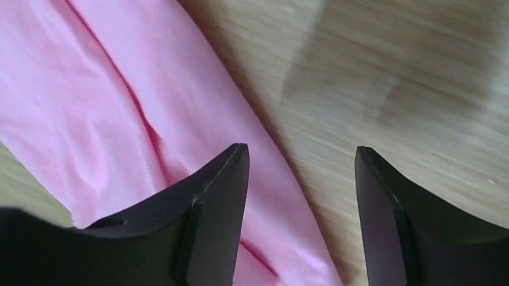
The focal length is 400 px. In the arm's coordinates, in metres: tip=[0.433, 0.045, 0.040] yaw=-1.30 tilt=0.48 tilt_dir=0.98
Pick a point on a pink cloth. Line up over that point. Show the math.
Pink cloth: pixel (109, 95)
Spot straight below the gripper: (319, 119)
Gap right in the image ≈ -0.103 m
Gap up in the image ≈ -0.001 m
Image right, in the arm's axes = (cos(yaw), sin(yaw)) = (cos(-1.30), sin(-1.30)) = (0.267, -0.964)
Image up, in the arm's axes = (-sin(yaw), cos(yaw)) = (0.964, 0.267)
Move = gap right × image right + gap up × image up = -0.103 × (0.267, -0.964) + (-0.001) × (0.964, 0.267) = (-0.028, 0.099) m
Target = tip + move = (0.433, 0.045) + (-0.028, 0.099) = (0.405, 0.144) m
Length of the move = √((-0.028)² + 0.099²) = 0.103 m
Lined up before the move (within 0.02 m)? 0.103 ≥ 0.02, so no
